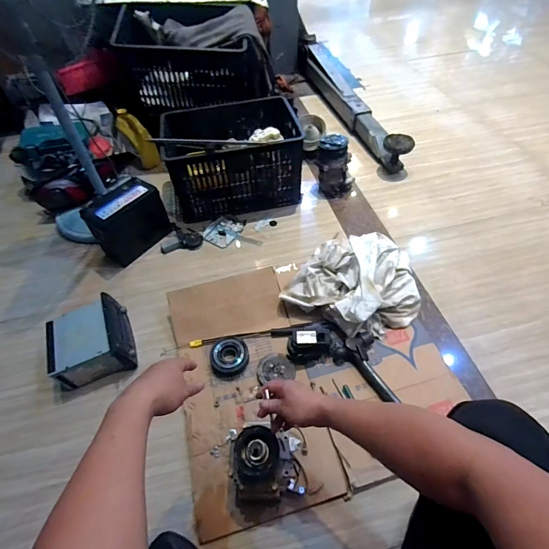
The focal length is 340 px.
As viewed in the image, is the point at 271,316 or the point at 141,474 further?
the point at 271,316

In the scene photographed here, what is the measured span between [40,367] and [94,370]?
0.519 feet

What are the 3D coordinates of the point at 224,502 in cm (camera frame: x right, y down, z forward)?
(-11.0, 49.8, 73.9)

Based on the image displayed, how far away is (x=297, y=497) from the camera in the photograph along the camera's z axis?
73.7cm

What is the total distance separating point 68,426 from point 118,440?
0.66 meters

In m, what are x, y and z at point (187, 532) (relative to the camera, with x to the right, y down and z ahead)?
(-0.186, 0.552, 0.726)

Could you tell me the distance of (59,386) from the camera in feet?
3.06

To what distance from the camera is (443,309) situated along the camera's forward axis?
3.371ft

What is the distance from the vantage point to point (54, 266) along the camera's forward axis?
4.176ft

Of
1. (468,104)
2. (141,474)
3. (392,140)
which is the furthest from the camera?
(468,104)

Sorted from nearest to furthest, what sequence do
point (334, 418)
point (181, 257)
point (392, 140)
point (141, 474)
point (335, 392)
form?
point (141, 474) → point (334, 418) → point (335, 392) → point (181, 257) → point (392, 140)

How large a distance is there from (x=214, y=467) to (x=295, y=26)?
7.518 feet

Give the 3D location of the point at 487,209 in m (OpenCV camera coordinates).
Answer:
(0.860, -0.263, 1.368)

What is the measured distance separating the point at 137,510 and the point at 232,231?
1047 millimetres

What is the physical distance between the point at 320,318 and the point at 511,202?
3.205ft

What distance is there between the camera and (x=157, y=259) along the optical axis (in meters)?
1.22

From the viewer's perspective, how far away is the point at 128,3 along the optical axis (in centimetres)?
145.4

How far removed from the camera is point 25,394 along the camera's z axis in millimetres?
893

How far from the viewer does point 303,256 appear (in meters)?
1.20

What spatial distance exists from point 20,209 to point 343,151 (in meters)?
1.46

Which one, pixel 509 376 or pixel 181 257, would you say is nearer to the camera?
pixel 509 376

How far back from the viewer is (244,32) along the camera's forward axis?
4.362 ft

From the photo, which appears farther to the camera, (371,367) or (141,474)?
(371,367)
